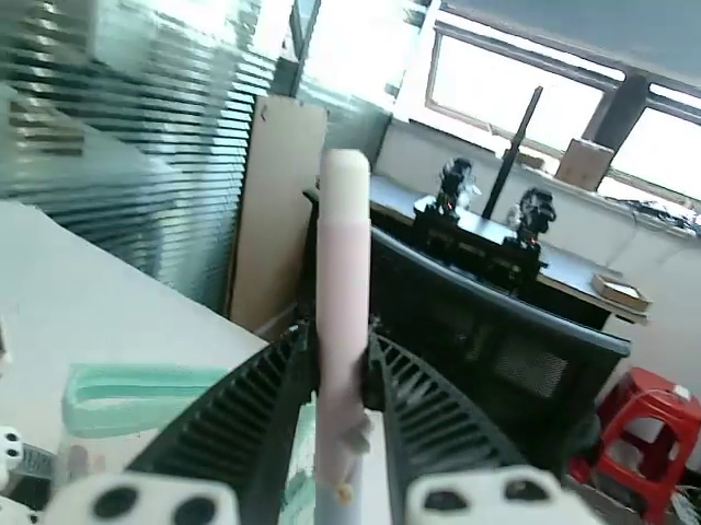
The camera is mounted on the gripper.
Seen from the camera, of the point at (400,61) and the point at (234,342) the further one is the point at (400,61).
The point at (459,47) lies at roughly two hundred nine centimetres from the camera.
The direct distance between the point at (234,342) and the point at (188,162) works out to sixty-four centimetres.
